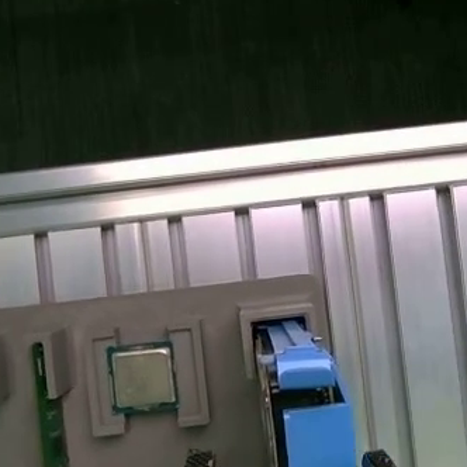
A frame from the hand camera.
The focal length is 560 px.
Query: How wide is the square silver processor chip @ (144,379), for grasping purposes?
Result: Roughly 4cm
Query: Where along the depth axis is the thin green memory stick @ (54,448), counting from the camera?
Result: Roughly 30cm
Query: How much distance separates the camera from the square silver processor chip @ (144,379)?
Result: Roughly 30cm
